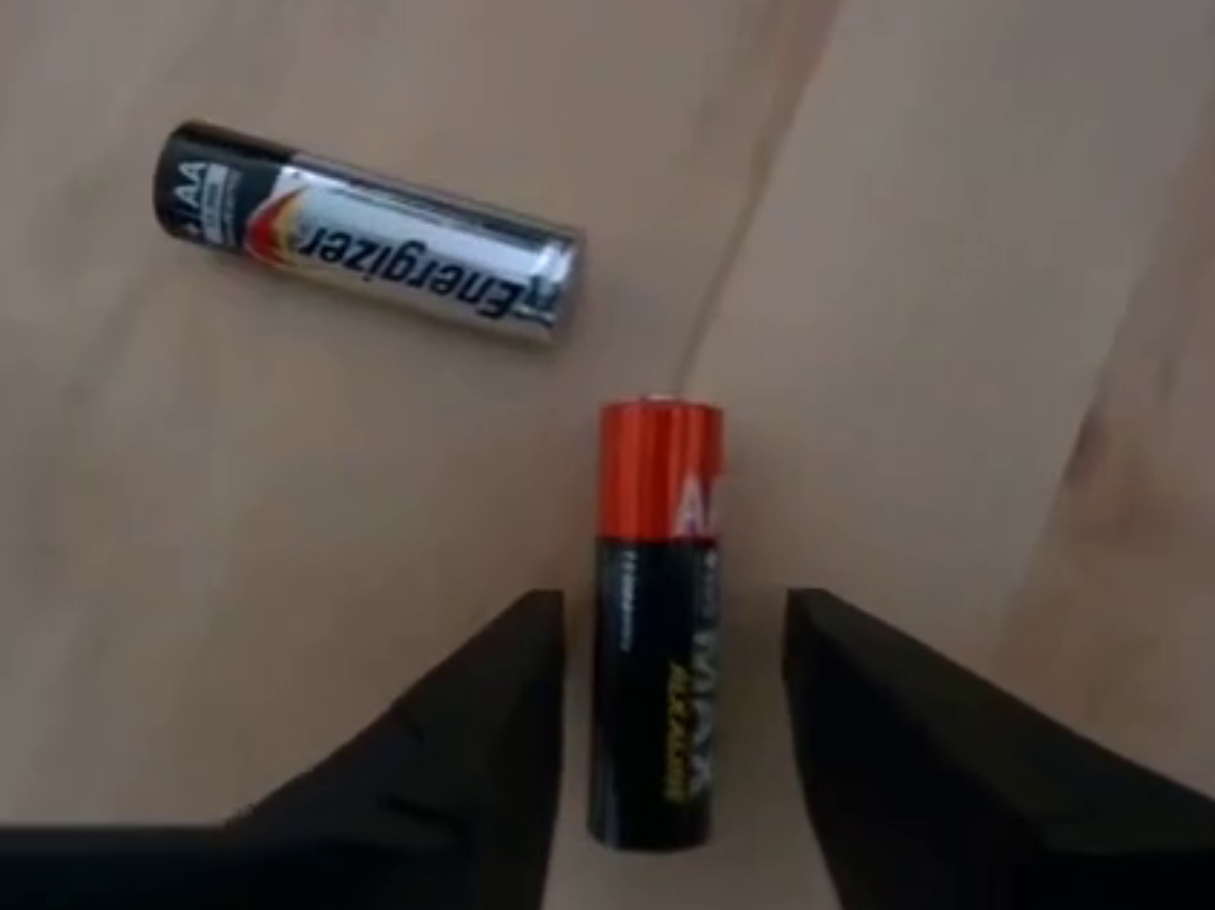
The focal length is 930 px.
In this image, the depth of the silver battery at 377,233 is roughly 10 centimeters.
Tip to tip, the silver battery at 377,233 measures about 5 centimeters.
